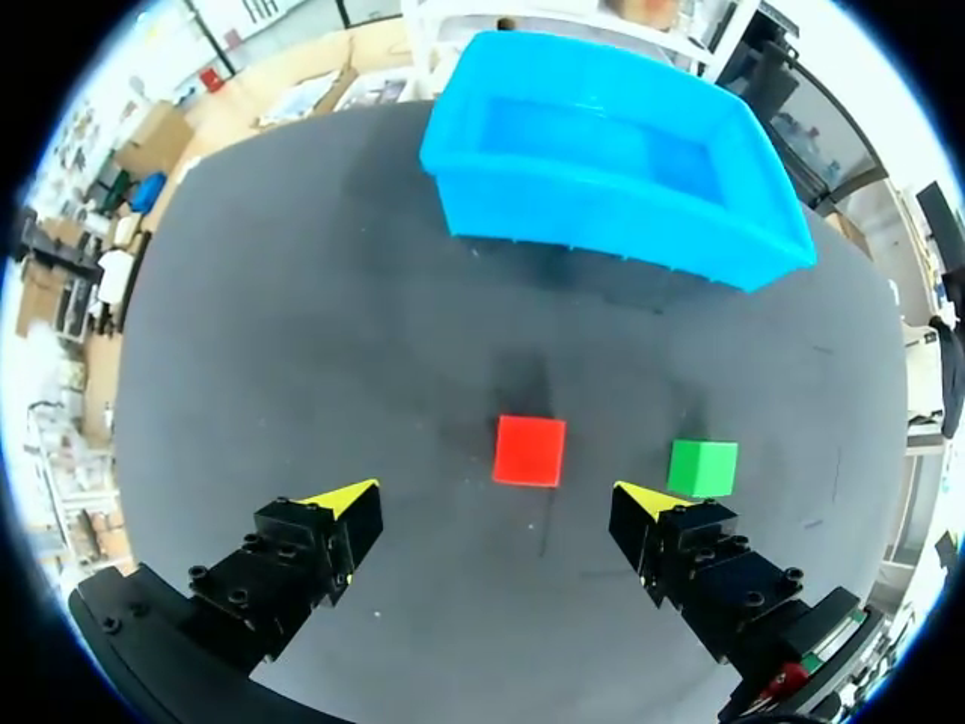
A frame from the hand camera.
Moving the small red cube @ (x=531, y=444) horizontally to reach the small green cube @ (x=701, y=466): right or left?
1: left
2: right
2
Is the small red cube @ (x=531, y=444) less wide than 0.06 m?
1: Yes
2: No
1
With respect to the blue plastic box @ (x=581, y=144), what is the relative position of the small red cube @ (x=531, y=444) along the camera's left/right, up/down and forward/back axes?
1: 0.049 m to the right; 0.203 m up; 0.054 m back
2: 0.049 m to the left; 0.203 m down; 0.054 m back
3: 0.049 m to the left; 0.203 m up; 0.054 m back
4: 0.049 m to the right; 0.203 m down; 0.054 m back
2
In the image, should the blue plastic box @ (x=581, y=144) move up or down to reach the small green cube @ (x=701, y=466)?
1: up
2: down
2
